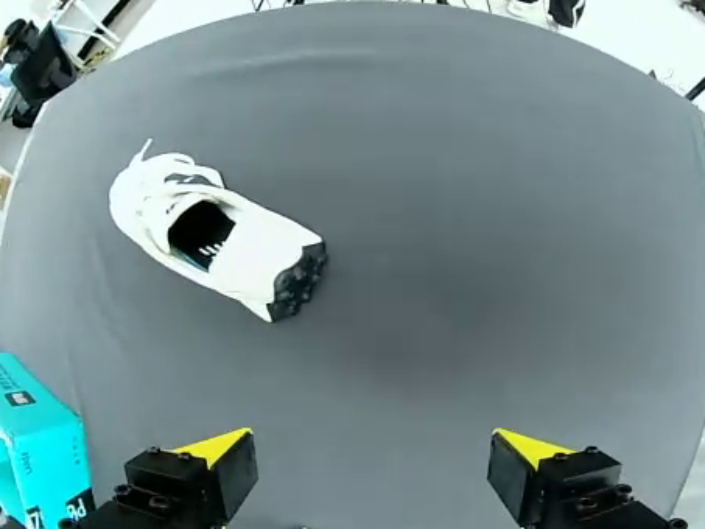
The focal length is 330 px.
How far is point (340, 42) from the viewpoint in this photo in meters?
0.356

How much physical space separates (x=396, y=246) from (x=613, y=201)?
0.806 ft

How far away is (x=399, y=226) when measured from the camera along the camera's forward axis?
0.300 m

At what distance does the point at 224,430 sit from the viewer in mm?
296

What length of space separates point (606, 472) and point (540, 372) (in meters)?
0.232

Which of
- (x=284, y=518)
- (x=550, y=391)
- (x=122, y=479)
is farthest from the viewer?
(x=122, y=479)

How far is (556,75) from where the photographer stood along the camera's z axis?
11.88 inches

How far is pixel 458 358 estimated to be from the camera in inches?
10.62

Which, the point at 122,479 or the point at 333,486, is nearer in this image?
the point at 333,486

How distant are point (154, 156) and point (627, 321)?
0.602 metres

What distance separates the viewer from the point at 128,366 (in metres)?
0.334

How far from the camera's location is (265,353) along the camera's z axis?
0.302 metres

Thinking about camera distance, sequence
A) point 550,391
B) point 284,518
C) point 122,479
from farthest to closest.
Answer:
point 122,479 > point 284,518 > point 550,391

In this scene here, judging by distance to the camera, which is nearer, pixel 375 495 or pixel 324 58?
pixel 375 495

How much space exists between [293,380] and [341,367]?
4.9cm

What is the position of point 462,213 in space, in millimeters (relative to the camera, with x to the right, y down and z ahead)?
(101, -49, 291)

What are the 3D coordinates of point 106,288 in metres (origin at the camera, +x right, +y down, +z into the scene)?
(-0.340, 0.019, 0.361)

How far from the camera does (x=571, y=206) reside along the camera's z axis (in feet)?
0.899

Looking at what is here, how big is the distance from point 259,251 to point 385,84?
24.2cm

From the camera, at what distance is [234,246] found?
0.219 m

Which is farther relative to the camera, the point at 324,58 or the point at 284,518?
the point at 324,58

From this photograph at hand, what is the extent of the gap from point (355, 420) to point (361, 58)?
0.401 m

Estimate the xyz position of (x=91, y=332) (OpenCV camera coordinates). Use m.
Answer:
(-0.381, 0.079, 0.358)
